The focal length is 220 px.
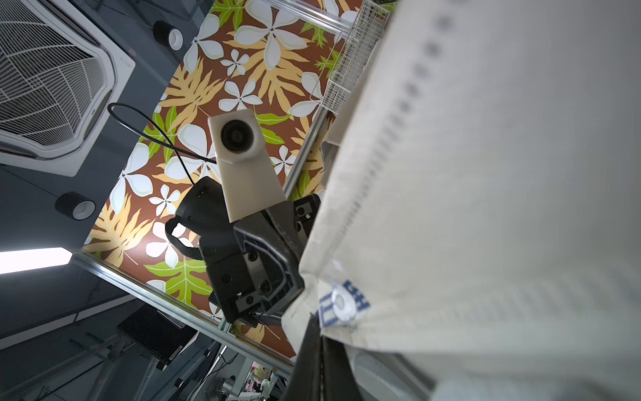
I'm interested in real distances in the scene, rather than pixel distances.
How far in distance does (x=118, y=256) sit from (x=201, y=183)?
2.416ft

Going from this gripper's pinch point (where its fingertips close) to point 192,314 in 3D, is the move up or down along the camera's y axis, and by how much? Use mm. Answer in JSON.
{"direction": "down", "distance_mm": 275}

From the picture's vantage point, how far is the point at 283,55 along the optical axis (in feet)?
2.620

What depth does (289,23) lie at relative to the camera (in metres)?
0.813

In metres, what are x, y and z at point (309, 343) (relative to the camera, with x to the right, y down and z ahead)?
(-0.003, 0.044, 0.075)

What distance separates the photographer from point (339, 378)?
0.201 feet

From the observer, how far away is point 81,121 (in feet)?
5.024

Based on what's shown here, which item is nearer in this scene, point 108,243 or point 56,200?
point 108,243

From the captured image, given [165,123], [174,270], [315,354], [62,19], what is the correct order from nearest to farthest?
[315,354], [174,270], [165,123], [62,19]

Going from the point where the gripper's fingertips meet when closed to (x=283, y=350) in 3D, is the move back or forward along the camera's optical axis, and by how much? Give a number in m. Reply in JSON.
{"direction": "forward", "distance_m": 0.592}

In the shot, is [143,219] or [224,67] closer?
[143,219]

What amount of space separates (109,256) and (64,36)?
1.430m

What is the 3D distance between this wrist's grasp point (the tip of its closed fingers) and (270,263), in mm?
68

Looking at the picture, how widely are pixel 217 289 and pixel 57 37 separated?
1996mm

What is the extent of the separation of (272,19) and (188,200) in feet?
2.798

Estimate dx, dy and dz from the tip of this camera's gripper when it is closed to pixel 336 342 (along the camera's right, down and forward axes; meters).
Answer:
(0.005, -0.006, -0.020)

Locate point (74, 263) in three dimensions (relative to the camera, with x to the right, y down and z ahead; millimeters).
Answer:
(-751, 183, 689)

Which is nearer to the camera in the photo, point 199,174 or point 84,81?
point 199,174

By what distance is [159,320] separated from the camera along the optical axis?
30.92 inches

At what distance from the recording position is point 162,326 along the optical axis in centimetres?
78.0

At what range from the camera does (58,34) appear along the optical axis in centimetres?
126.6

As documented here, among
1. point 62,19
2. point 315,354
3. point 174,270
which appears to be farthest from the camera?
point 62,19

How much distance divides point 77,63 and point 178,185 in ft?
4.647

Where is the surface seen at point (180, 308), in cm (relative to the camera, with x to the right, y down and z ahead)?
(-42.2, 30.8, 68.2)

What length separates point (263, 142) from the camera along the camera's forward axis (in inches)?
6.72

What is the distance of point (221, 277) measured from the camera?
16.9cm

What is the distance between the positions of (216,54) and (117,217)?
611mm
